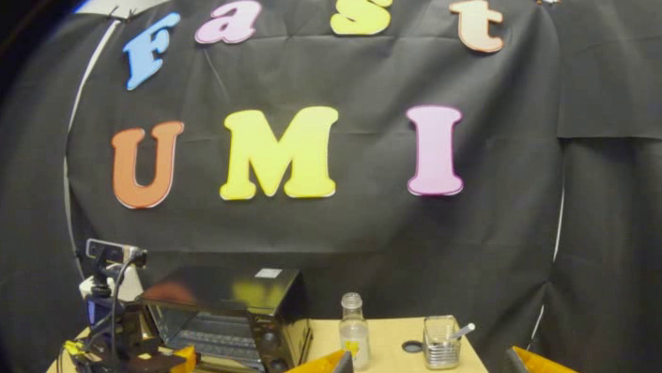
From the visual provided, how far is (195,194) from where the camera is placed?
2.992 feet

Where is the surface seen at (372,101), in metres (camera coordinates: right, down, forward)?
(0.112, -0.301, 0.906)

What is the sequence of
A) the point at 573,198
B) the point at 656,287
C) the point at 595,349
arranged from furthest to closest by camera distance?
the point at 573,198
the point at 595,349
the point at 656,287

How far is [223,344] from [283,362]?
19.5cm

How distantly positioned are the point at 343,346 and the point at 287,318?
0.132m

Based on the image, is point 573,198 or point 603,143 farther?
point 573,198

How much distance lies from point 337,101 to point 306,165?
0.798ft

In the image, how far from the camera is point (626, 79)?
0.486 metres

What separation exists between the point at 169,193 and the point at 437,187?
2.852ft

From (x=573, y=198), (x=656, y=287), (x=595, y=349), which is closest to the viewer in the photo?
(x=656, y=287)

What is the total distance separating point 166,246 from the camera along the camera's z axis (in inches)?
35.87

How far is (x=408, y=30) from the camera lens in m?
0.919

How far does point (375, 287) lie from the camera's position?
0.861 meters

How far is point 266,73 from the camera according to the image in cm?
93.1

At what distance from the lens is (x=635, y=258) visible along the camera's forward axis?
428mm

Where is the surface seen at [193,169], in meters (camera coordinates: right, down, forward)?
(-0.454, -0.080, 0.915)

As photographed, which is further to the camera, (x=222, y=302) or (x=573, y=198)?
(x=573, y=198)

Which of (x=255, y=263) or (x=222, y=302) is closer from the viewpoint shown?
(x=222, y=302)

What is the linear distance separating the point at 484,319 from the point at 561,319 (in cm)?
26.8

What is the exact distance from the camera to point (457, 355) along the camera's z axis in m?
0.485

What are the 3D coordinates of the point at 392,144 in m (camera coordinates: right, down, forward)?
(0.178, -0.145, 0.881)

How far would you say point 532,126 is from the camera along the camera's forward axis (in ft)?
2.654

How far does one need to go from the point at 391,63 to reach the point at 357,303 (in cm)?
82.3
